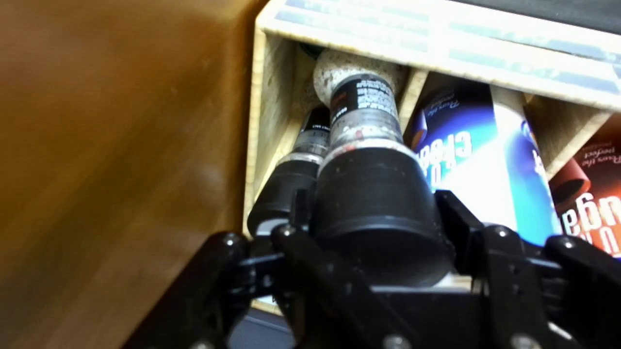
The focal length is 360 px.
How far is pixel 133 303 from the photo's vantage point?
16.2cm

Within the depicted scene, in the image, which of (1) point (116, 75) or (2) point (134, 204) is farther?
(2) point (134, 204)

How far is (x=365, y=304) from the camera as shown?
0.081 meters

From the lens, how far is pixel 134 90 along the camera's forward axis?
12.2cm

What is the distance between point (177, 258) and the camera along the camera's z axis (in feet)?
0.654

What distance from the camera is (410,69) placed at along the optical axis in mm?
219

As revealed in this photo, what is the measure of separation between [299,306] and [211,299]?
0.090 feet

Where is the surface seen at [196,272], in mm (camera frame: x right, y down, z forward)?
(-32, 27, 99)

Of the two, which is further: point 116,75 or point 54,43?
point 116,75

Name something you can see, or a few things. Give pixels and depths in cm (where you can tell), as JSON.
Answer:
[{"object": "wooden box", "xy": [350, 22], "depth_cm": 21.9}, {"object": "slimmer bottle", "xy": [286, 189]}]

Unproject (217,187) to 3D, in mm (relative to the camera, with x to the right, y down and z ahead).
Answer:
(-61, 8, 233)

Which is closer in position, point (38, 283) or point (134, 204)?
point (38, 283)

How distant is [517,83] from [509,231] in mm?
108

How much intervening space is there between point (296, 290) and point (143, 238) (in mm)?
85

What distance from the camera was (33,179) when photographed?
0.092 meters

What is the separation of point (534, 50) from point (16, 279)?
0.862 ft

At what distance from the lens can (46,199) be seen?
0.098m

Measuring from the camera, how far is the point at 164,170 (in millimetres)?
158
